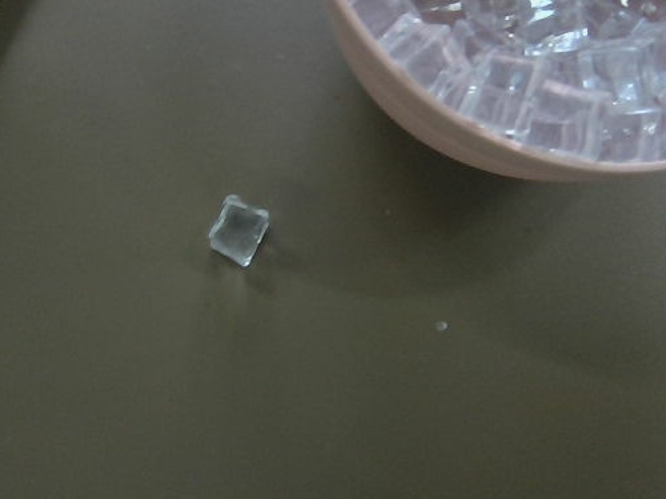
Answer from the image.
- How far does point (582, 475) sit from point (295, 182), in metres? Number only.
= 0.177
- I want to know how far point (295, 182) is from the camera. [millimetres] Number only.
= 282
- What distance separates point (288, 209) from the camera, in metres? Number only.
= 0.279
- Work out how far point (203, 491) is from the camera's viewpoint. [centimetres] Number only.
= 24.8
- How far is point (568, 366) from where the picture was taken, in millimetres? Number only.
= 277
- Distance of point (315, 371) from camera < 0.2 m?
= no
